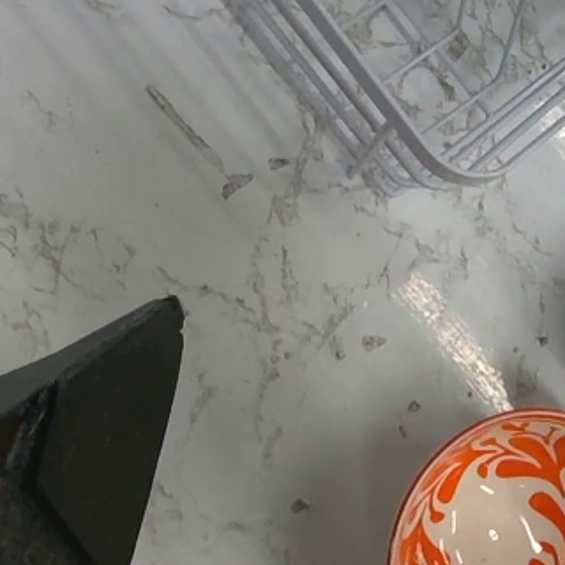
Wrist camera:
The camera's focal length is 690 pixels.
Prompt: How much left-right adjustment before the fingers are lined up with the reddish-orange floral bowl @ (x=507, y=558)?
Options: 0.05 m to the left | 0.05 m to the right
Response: 0.05 m to the right

